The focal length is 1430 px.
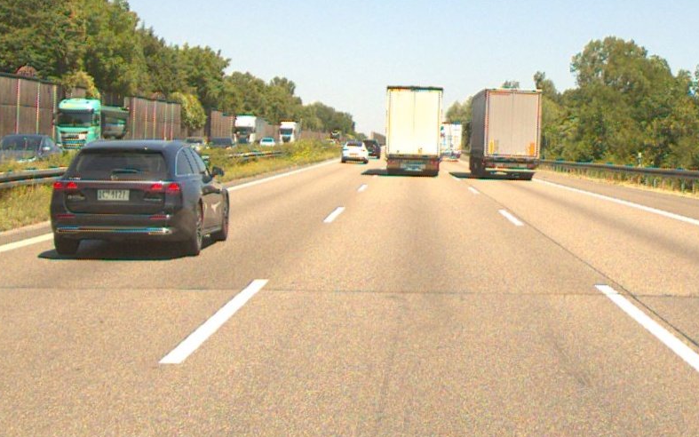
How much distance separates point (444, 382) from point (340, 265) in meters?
8.50

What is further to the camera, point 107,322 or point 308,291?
point 308,291

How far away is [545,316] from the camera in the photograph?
42.0 feet

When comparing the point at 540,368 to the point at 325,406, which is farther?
the point at 540,368

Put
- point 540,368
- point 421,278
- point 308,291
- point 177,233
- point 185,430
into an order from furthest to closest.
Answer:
point 177,233 > point 421,278 > point 308,291 > point 540,368 > point 185,430

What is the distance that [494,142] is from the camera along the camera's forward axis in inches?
2526

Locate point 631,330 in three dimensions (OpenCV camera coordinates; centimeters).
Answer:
(232, 88, 1172)

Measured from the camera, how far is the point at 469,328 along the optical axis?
1184 centimetres

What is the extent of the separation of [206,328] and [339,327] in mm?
1078

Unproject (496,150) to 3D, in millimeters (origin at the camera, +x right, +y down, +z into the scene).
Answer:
(6597, -2907, 64248)

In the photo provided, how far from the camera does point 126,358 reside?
1008 cm

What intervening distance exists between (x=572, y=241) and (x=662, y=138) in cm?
5323

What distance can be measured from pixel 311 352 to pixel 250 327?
143 centimetres

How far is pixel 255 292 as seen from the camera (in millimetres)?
14383

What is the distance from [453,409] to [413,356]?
2.10m

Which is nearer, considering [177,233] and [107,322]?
[107,322]

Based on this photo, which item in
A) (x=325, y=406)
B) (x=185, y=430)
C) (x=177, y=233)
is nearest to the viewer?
(x=185, y=430)

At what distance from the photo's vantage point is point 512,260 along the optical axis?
18.4 metres

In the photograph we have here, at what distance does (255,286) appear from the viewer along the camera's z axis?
14912mm

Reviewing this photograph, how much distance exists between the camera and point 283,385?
360 inches

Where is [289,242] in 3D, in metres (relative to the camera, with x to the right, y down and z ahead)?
(-0.89, 0.33, 21.26)

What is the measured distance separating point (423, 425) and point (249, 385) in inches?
66.6

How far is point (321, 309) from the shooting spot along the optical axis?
13148mm
